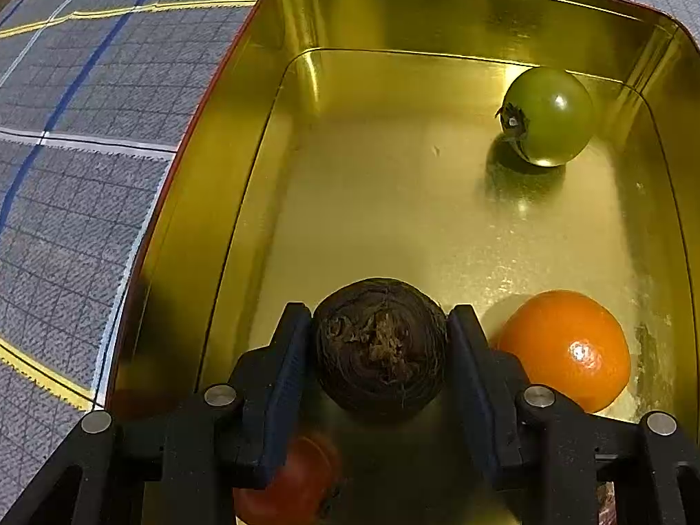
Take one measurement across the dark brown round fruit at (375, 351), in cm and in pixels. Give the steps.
Physical size ~ 3.4 cm
Opposite edges: (314, 351), (445, 351)
Size in pixels = 445 - 314 = 131 px
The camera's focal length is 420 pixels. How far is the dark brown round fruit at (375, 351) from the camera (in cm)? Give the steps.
Depth = focal length * physical size / size in pixels = 420 * 3.4 / 131 = 10.9 cm
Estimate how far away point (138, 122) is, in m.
0.179
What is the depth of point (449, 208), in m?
0.151
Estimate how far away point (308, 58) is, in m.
0.183
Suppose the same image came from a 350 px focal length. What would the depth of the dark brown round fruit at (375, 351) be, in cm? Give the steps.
Depth = focal length * physical size / size in pixels = 350 * 3.4 / 131 = 9.1 cm
